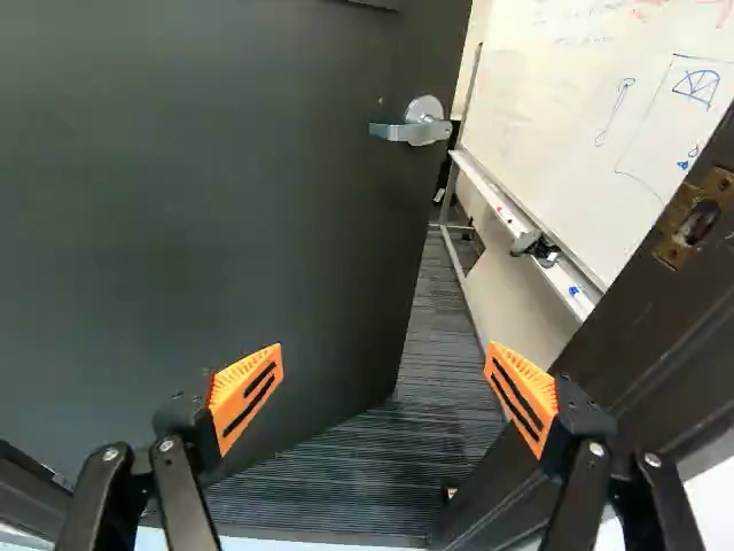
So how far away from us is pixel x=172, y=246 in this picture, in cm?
41.9 centimetres
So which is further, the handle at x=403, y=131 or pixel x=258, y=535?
pixel x=258, y=535
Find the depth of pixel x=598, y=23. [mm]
666 millimetres
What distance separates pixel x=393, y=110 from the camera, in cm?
48.4 centimetres
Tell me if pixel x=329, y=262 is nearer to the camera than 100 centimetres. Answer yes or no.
yes
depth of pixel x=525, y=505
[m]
0.347 metres
